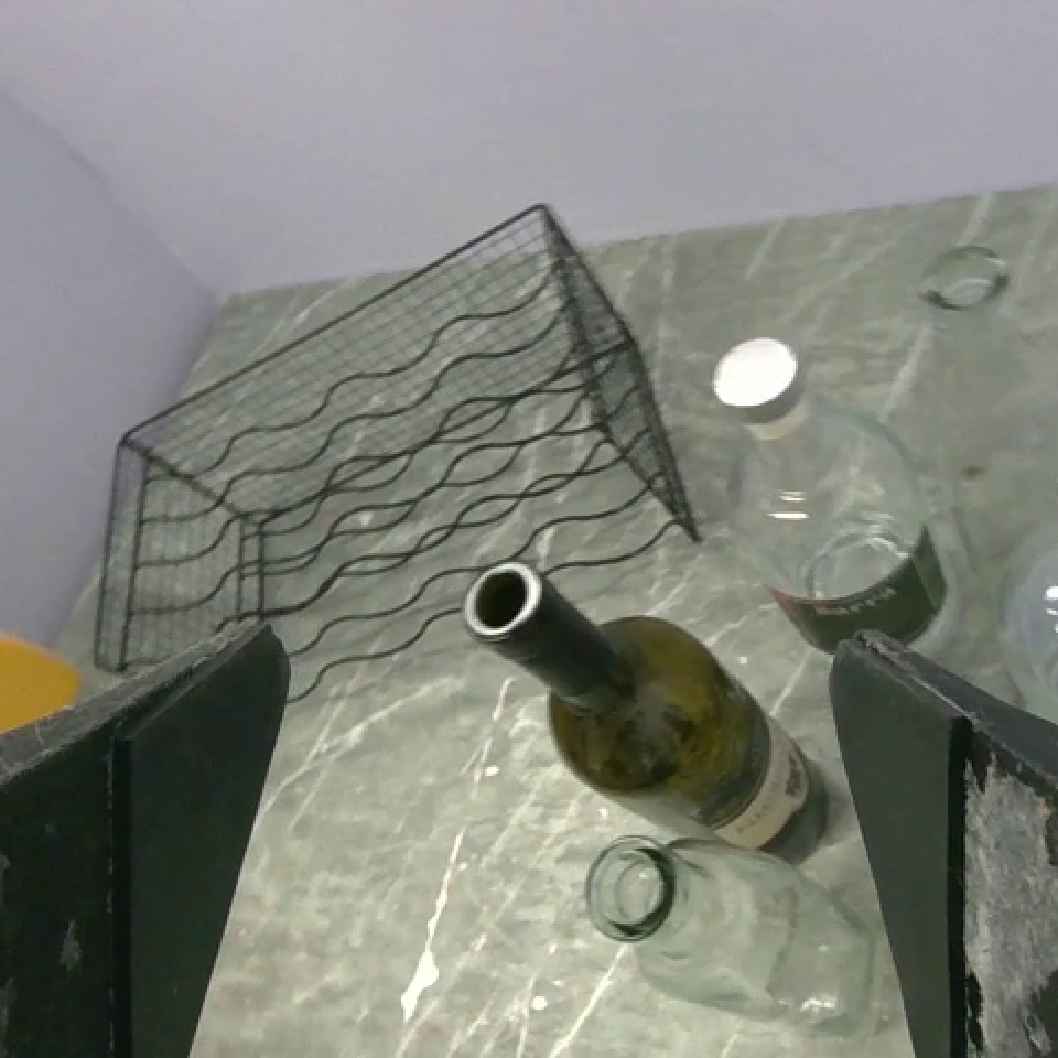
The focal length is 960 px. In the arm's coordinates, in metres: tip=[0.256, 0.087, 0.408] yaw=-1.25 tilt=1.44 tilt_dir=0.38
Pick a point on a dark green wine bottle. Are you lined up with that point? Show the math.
Dark green wine bottle: pixel (668, 728)
Where the gripper would land if it went straight down: (928, 964)
Error right in the image ~ -0.057 m
Error up in the image ~ 0.063 m
Image right, in the arm's axes = (cos(yaw), sin(yaw)) = (cos(-1.25), sin(-1.25)) = (0.315, -0.949)
Image up, in the arm's axes = (-sin(yaw), cos(yaw)) = (0.949, 0.315)
Move = error right * image right + error up * image up = -0.057 * (0.315, -0.949) + 0.063 * (0.949, 0.315) = (0.042, 0.074) m
Goal = tip + move = (0.256, 0.087) + (0.042, 0.074) = (0.298, 0.161) m
Distance to move = sqrt(0.042**2 + 0.074**2) = 0.085 m
Lined up (within 0.02 m)? 0.085 >= 0.02, so no
